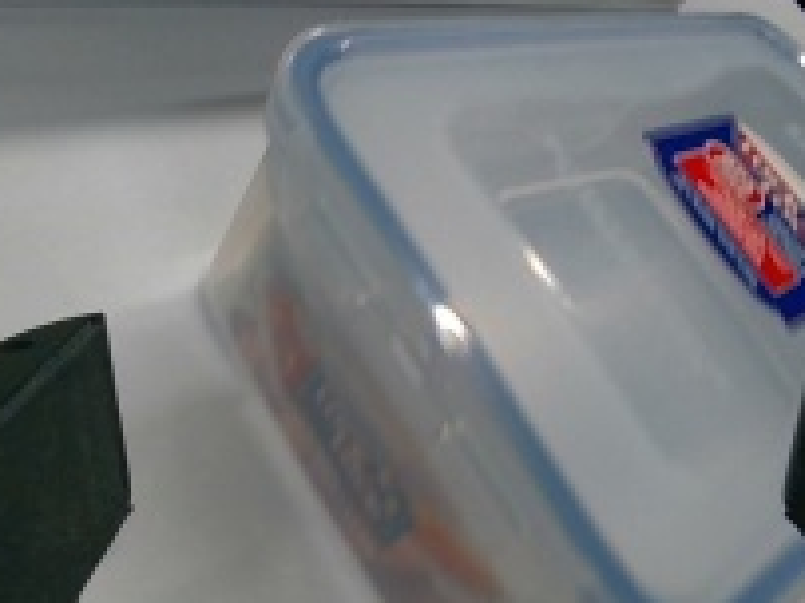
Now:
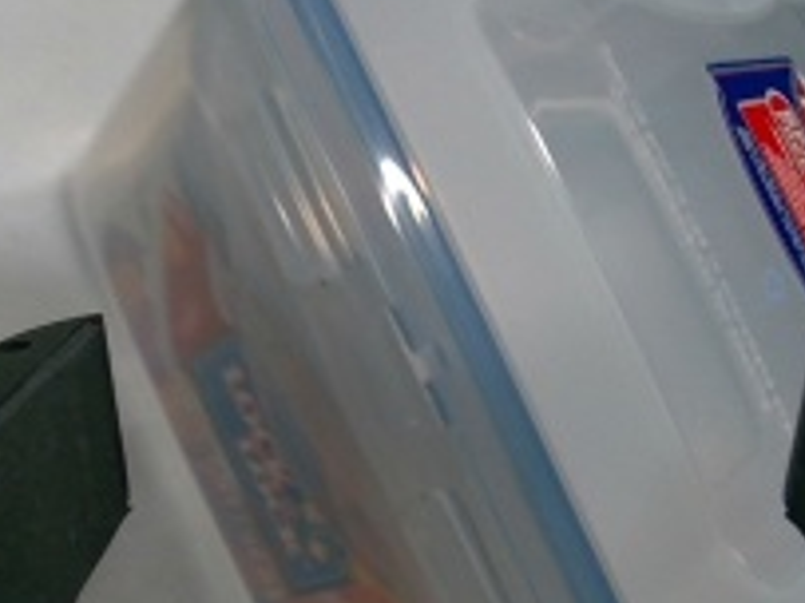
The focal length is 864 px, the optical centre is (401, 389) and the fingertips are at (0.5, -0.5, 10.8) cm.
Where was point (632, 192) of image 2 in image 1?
[582, 229]
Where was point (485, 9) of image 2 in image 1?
[455, 131]
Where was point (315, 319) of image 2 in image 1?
[361, 337]
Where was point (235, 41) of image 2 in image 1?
[292, 175]
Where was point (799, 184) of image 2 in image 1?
[736, 209]
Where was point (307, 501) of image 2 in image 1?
[379, 471]
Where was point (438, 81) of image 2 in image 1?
[423, 178]
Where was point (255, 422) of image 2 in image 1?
[339, 423]
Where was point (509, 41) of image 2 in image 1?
[475, 150]
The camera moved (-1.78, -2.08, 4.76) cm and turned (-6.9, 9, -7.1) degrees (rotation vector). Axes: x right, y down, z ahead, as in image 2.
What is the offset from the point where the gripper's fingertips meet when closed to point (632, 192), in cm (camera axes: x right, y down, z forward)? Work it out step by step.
In image 1: (582, 229)
Lens distortion: small
With the camera's turn undone = (582, 229) rotated by (6.9, -9, 7.1) degrees = (472, 139)
Disparity in x = 472 - 632 = -160 px
Pixels from centre = 472 - 401 = 71 px
Depth = (focal length × move right - pixels from centre × move ahead) / disparity = (864 × (-1.78) - 71 × 4.76) / (-160) = (-1537.92 - 337.96) / (-160) = -1875.88 / (-160) = 11.7 cm
Right of the camera = (x - centre x) × depth / focal length = (632 - 401) × 11.7 / 864 = 3.1 cm
Down from the camera = (y - centre y) × depth / focal length = (192 - 389) × 11.7 / 864 = -2.7 cm
Offset = (right, down, depth) - fingertips = (3.1, -2.7, 11.7) - (0.5, -0.5, 10.8) = (2.6, -2.2, 0.9) cm
Between the fingers? no
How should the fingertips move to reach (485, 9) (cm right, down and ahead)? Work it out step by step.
In image 1: (455, 131)
Lens distortion: small
With the camera's turn undone = (455, 131) rotated by (6.9, -9, 7.1) degrees = (358, 14)
Disparity in x = 358 - 485 = -127 px
Pixels from centre = 358 - 401 = -43 px
Depth = (focal length × move right - pixels from centre × move ahead) / disparity = (864 × (-1.78) - (-43) × 4.76) / (-127) = (-1537.92 - (-204.68)) / (-127) = -1333.24 / (-127) = 10.5 cm
Right of the camera = (x - centre x) × depth / focal length = (485 - 401) × 10.5 / 864 = 1.0 cm
Down from the camera = (y - centre y) × depth / focal length = (9 - 389) × 10.5 / 864 = -4.6 cm
Offset = (right, down, depth) - fingertips = (1.0, -4.6, 10.5) - (0.5, -0.5, 10.8) = (0.5, -4.1, -0.3) cm
Between the fingers? no
